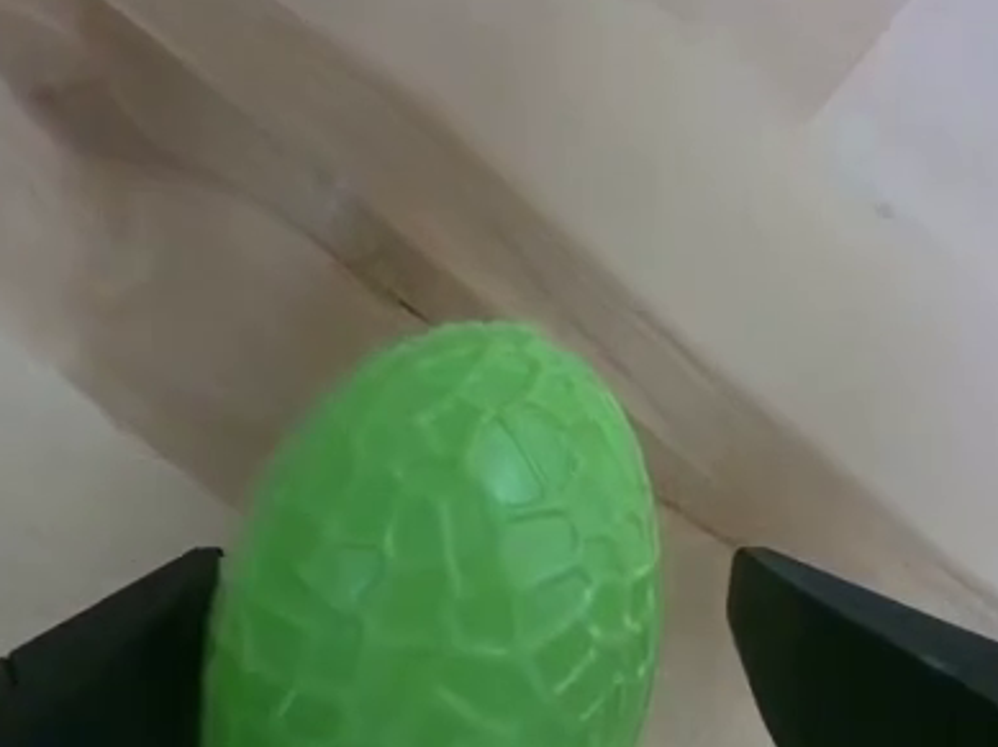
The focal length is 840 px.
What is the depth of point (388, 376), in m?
0.09
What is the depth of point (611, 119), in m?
0.11
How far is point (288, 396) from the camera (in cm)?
11.6
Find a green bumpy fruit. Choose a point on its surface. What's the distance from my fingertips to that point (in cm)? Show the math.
Where the fingertips would meet: at (508, 586), depth: about 10.9 cm
Green bumpy fruit: at (432, 666), depth: about 7.8 cm
Forward = object depth - fingertip depth = 7.8 - 10.9 = -3.1 cm
Right of the fingertips: about -1.0 cm
Down from the fingertips: about 0.2 cm
Distance = sqrt(forward^2 + right^2 + down^2) = sqrt((-3.1)^2 + (-1.0)^2 + 0.2^2) = 3.3 cm
